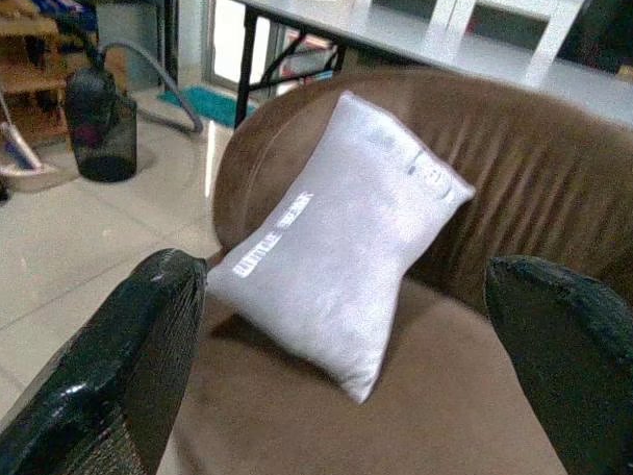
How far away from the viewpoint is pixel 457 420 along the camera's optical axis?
1.862ft

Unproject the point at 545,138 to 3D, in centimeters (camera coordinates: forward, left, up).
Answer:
(71.0, -38.5, 16.7)

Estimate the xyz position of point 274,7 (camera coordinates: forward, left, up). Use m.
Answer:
(1.025, 0.103, 0.559)

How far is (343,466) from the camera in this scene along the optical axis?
1.617 feet

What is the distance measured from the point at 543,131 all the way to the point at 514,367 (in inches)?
28.91

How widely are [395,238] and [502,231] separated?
0.859 ft

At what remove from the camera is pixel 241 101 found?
1208 millimetres

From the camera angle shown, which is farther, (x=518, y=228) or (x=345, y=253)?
(x=518, y=228)

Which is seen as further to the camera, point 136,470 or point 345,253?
point 345,253

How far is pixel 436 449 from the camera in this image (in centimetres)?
52.8

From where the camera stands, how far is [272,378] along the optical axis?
56.1 cm

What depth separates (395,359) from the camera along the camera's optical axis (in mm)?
622

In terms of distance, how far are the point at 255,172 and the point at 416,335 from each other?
368mm

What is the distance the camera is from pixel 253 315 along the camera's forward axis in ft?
1.721

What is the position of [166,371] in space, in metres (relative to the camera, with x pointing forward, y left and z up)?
(0.075, 0.027, -0.024)

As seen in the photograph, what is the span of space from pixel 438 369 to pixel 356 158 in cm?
33.5

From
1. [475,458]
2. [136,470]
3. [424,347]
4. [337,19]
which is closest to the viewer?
[136,470]

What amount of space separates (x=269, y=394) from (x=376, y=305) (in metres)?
0.179

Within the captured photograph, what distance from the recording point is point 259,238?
22.25 inches

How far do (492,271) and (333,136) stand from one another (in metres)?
0.567

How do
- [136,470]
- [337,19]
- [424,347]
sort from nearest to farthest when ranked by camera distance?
1. [136,470]
2. [424,347]
3. [337,19]

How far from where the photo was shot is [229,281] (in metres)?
0.525

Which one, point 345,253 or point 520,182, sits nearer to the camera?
point 345,253
